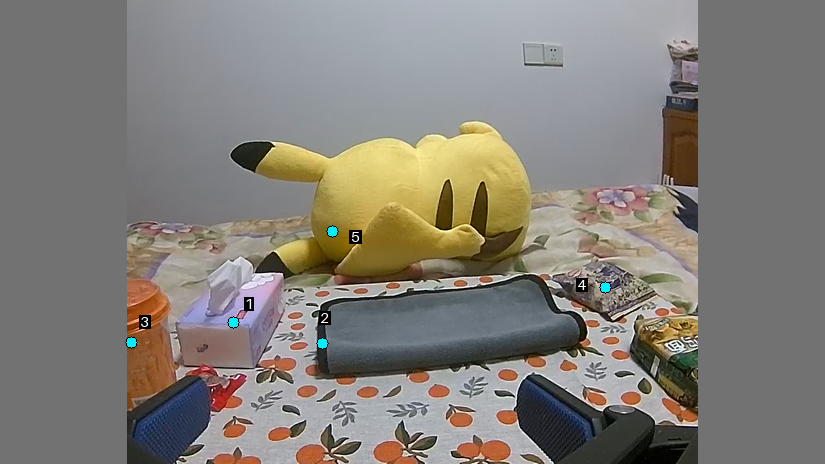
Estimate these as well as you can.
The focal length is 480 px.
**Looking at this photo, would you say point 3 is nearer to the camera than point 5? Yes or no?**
yes

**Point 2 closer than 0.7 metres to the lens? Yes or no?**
yes

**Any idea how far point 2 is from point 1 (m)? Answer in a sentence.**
That's roughly 0.10 metres.

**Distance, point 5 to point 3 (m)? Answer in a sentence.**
That's roughly 0.48 metres.

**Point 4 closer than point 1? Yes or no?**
no

